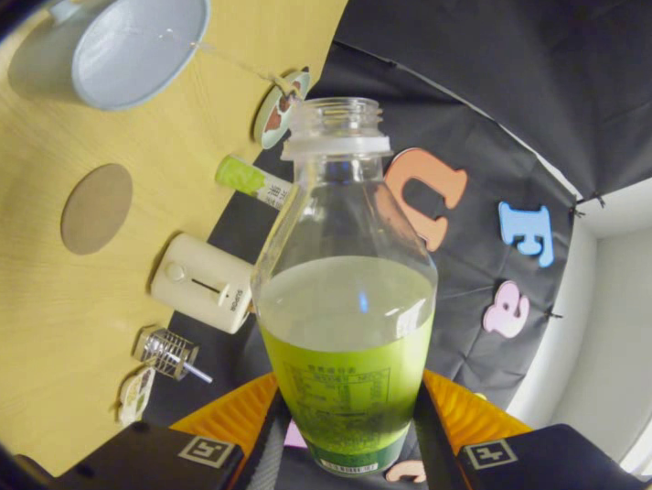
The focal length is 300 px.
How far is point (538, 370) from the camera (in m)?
1.227
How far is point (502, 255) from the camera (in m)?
1.007
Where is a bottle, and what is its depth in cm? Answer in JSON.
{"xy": [346, 273], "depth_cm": 7.8}
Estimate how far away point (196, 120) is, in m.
0.360
